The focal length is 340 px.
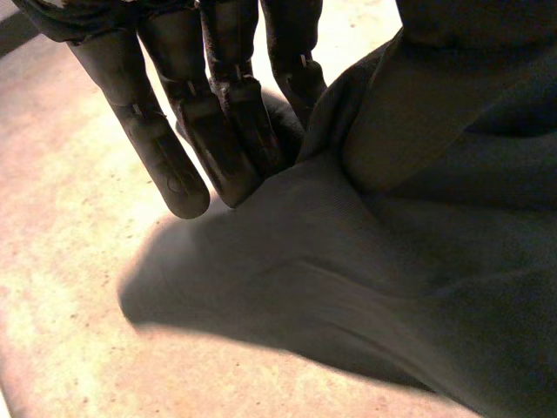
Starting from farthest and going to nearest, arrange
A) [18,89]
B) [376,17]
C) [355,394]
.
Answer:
[18,89], [376,17], [355,394]

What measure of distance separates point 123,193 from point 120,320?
0.266 m

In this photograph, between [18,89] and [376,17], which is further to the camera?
[18,89]

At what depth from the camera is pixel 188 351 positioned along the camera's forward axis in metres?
0.539

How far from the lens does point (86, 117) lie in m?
0.852

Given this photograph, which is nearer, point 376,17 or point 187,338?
point 187,338

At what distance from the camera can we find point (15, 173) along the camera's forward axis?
2.632 ft

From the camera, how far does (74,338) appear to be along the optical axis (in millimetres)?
583

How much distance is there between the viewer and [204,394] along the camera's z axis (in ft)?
1.658

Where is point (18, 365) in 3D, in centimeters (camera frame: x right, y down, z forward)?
(-44.5, 26.2, 57.9)

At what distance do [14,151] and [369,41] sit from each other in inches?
35.62

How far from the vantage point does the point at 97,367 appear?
552 mm

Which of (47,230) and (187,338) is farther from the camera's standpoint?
(47,230)

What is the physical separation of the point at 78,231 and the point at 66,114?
0.371m

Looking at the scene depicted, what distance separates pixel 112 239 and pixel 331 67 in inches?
23.64

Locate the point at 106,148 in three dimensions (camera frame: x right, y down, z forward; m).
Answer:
(-0.400, -0.147, 0.787)

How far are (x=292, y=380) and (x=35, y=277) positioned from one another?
532mm

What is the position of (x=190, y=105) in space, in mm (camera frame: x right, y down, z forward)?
(-34, -40, 129)

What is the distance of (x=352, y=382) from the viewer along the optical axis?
1.570ft

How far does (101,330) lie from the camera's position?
58.2cm

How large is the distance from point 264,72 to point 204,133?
751 mm

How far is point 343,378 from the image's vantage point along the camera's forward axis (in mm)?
483

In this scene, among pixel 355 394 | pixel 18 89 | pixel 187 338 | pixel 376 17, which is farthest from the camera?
pixel 18 89
